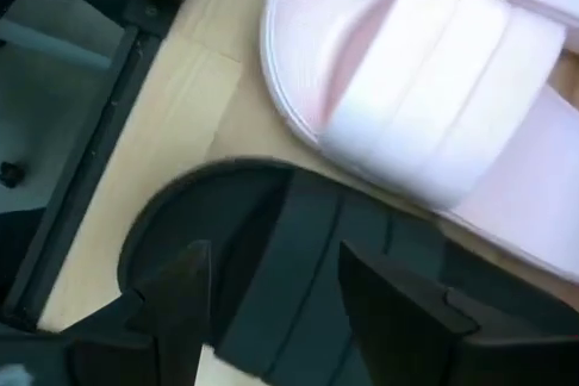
Input: Using clock directions with 12 straight ahead, is the white slide at (410, 56) nearer 9 o'clock or 3 o'clock for someone behind the camera facing the same way? Answer in JSON.
Output: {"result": "3 o'clock"}
Input: If the camera were level and pointing due north, would the white slide at (410, 56) be toward the east or west? Answer in JSON.
Output: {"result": "east"}
